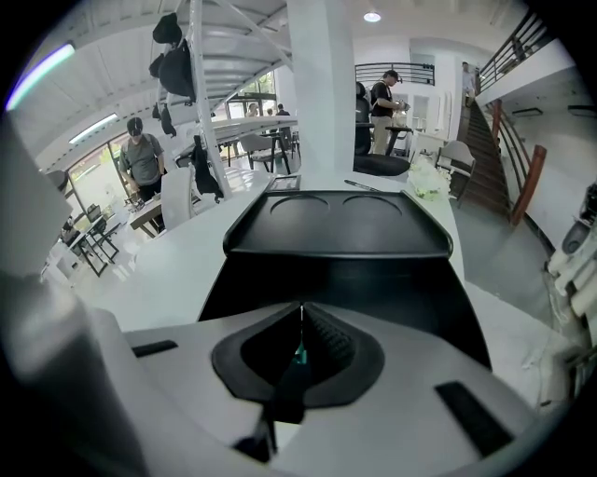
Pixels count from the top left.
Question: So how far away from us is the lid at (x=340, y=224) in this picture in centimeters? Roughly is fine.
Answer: ~16 centimetres

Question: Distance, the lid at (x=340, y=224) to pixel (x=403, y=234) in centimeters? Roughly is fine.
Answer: ~7 centimetres

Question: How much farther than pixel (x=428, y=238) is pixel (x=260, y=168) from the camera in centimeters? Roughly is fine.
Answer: ~172 centimetres

